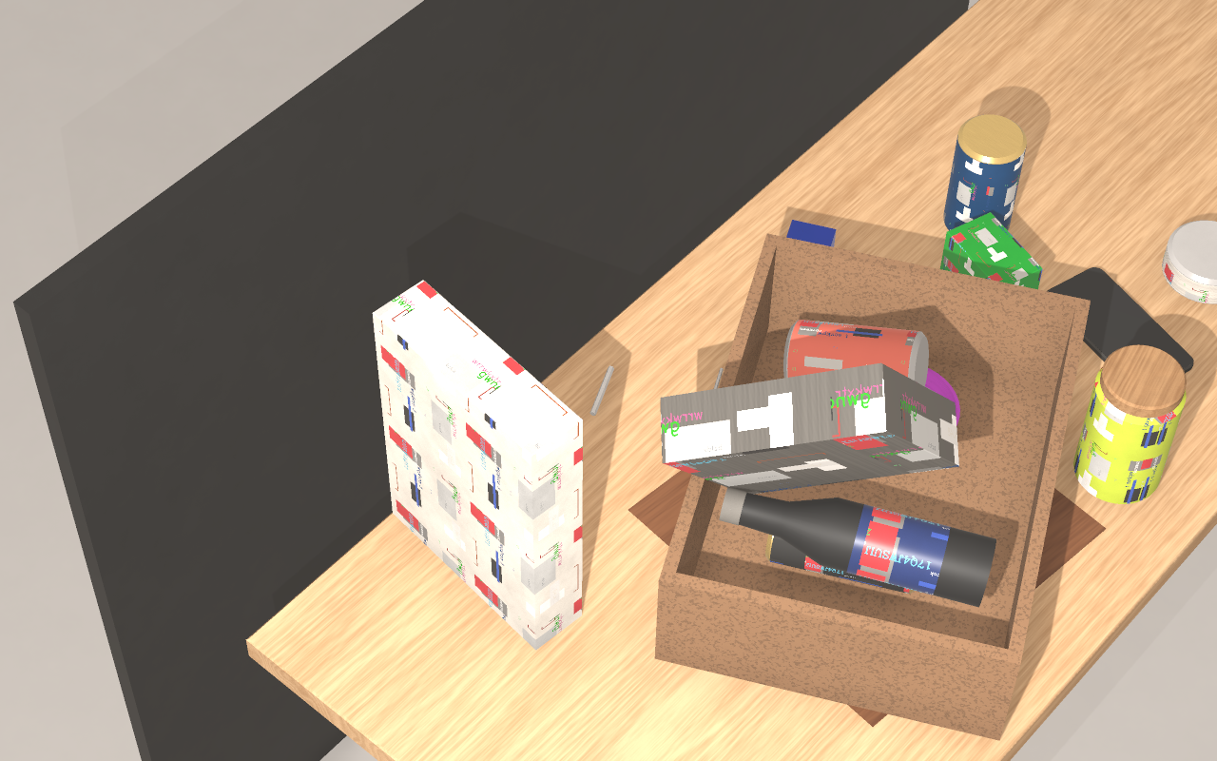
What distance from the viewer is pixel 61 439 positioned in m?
2.050

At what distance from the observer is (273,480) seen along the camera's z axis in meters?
2.362

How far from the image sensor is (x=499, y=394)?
1885 mm

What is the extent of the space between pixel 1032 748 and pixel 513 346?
787 millimetres

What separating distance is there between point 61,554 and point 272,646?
3.225ft

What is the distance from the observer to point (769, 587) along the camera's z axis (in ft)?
6.908

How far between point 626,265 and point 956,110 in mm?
442

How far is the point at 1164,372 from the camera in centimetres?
208.4

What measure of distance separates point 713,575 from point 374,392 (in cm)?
48.1

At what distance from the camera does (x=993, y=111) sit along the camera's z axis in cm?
248.3

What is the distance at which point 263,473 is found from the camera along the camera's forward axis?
233.9cm

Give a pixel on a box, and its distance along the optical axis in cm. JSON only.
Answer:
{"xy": [810, 430], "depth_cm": 189.9}

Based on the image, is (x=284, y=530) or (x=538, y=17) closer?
(x=538, y=17)

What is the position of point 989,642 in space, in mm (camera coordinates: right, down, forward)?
(330, 227, 2072)

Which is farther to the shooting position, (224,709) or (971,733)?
(224,709)

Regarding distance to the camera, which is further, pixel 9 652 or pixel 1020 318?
pixel 9 652

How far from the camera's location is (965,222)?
2343mm

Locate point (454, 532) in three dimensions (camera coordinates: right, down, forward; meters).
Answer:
(-0.132, 0.130, 2.061)
